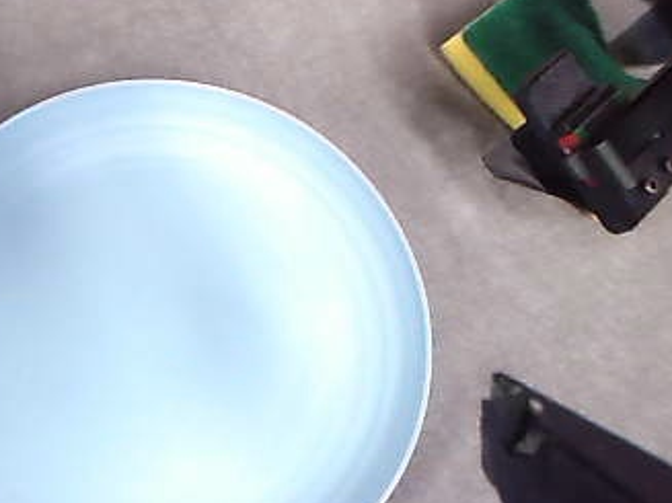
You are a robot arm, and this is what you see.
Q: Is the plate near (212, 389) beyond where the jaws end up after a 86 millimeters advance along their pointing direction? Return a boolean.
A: true
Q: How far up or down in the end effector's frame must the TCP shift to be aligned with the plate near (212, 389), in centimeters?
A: down 11.5 centimeters
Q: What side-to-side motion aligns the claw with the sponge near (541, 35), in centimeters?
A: right 14.2 centimeters
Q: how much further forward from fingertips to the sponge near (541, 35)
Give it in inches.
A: 11.5 inches
